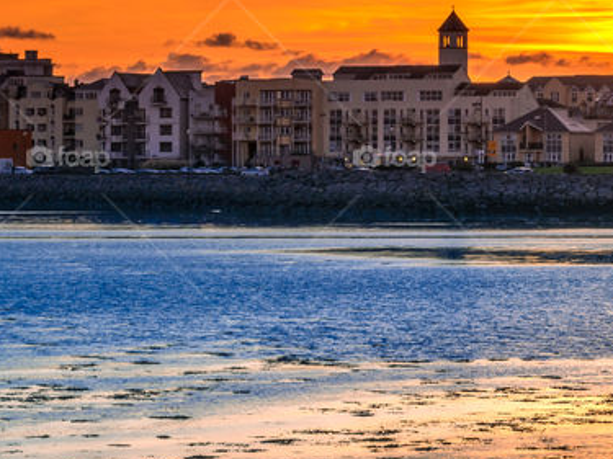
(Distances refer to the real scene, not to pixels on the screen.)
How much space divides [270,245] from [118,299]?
86.8 ft

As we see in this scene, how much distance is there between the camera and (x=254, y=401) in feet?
70.5

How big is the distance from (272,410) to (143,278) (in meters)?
25.4

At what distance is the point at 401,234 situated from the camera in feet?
246

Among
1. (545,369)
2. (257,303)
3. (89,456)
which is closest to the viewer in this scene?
(89,456)

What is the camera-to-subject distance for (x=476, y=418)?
1983 centimetres

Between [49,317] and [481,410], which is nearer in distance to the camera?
[481,410]

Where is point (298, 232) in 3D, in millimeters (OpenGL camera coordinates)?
(-383, -157, -76648)

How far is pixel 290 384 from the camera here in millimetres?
23143

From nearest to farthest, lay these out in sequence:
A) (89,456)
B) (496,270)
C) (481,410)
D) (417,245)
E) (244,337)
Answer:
(89,456) < (481,410) < (244,337) < (496,270) < (417,245)

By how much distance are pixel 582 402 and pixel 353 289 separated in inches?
825

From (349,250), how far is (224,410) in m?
40.6

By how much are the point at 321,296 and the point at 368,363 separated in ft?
45.5

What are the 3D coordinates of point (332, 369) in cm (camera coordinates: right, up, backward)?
(41, -219, -2498)

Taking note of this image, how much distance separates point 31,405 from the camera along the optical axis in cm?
2107

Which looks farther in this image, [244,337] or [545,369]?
[244,337]

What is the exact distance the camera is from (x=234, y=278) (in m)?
45.7

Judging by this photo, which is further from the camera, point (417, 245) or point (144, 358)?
point (417, 245)

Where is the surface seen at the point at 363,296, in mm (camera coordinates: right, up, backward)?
(1425, -1666, -39773)

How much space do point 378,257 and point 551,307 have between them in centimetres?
2138

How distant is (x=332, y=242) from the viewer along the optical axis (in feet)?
221

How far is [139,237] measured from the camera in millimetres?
70830

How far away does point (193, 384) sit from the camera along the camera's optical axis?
23176 millimetres
